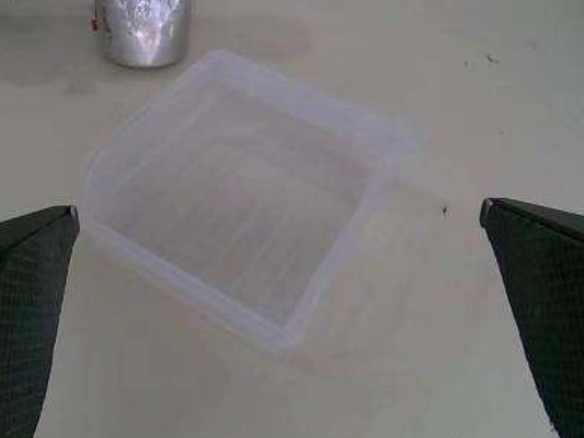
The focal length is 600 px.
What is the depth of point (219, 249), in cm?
24.9
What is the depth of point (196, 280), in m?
0.221
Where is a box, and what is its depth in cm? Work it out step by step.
Position in the image: (246, 192)
Opposite edges: (138, 112), (350, 250)
Apparent size = √((350 − 138)² + (250 − 112)²) = 253 px
True size ≈ 12.4 cm
Distance from the camera = focal length × true size / apparent size = 600 × 12.4 / 253 = 29.4 cm
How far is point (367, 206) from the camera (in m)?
0.271
